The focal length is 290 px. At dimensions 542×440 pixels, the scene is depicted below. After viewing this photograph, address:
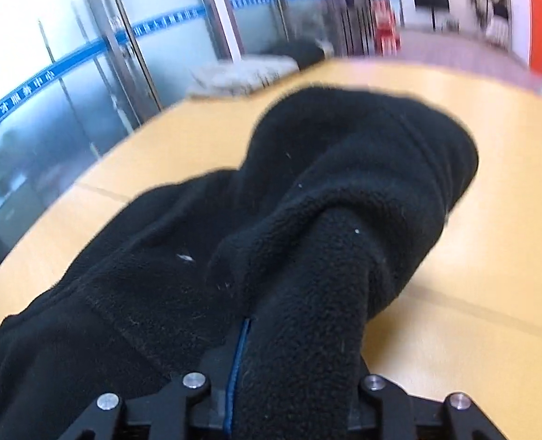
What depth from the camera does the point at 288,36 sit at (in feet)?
8.55

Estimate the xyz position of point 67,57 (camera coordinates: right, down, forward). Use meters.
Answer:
(-1.119, -0.933, 1.126)

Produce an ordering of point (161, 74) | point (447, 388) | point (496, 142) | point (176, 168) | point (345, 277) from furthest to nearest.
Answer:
point (161, 74) → point (176, 168) → point (496, 142) → point (447, 388) → point (345, 277)

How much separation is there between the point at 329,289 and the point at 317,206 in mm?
37

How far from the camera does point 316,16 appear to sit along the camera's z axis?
286.2cm

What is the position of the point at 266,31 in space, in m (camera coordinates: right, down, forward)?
(-0.059, -1.815, 2.367)

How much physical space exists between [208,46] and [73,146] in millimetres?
1245

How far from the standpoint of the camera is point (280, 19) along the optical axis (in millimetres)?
2452

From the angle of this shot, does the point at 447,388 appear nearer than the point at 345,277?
No

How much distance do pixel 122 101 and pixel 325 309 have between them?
1.88 meters

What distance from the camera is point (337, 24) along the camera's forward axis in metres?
3.22

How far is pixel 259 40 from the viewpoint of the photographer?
7.685 ft

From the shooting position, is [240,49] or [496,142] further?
[240,49]

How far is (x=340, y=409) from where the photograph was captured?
0.07m

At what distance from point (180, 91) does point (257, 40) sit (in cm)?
99.7

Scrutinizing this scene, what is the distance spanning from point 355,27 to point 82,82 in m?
3.56

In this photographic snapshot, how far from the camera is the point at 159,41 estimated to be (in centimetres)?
158.6

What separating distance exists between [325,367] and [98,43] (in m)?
1.90

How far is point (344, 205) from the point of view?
0.375 feet

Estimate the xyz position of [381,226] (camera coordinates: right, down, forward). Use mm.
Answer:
(45, 2, 113)

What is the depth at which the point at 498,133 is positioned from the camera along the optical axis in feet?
1.39

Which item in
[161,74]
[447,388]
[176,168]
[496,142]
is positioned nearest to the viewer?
[447,388]

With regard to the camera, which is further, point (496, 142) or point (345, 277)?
point (496, 142)
